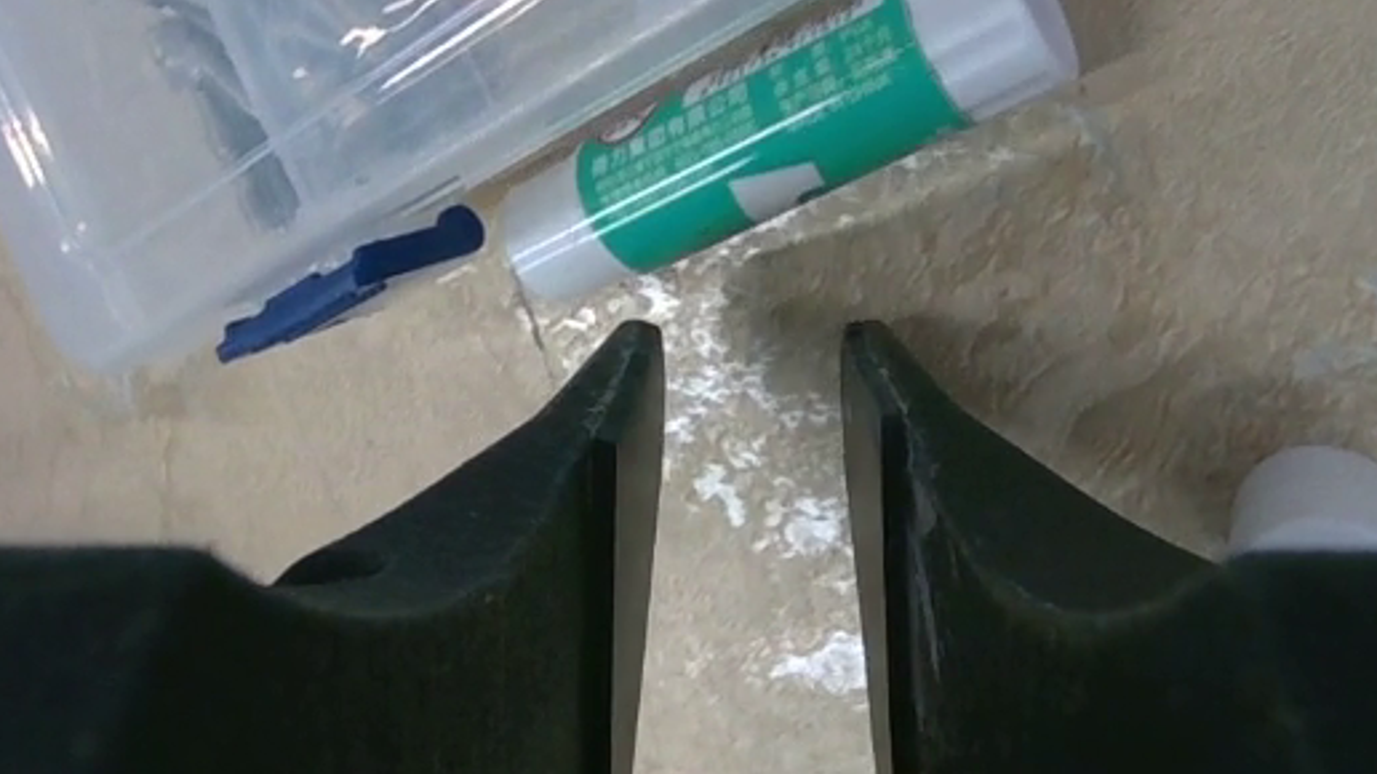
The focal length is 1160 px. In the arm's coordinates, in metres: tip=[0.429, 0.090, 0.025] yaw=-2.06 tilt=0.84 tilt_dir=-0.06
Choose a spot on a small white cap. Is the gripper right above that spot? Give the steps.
Small white cap: pixel (1322, 495)
Spot straight below the gripper: (789, 409)
Error right in the image: about 0.066 m
Error up in the image: about -0.001 m
Image right, in the arm's axes = (cos(yaw), sin(yaw)) = (cos(-2.06), sin(-2.06)) = (-0.470, -0.883)
Image up, in the arm's axes = (-sin(yaw), cos(yaw)) = (0.883, -0.470)
Move = error right * image right + error up * image up = 0.066 * (-0.470, -0.883) + (-0.001) * (0.883, -0.470) = (-0.032, -0.058) m
Goal = tip + move = (0.429, 0.090) + (-0.032, -0.058) = (0.397, 0.032) m
Distance to move = sqrt((-0.032)^2 + (-0.058)^2) = 0.066 m
Lined up (within 0.02 m)? 0.066 >= 0.02, so no
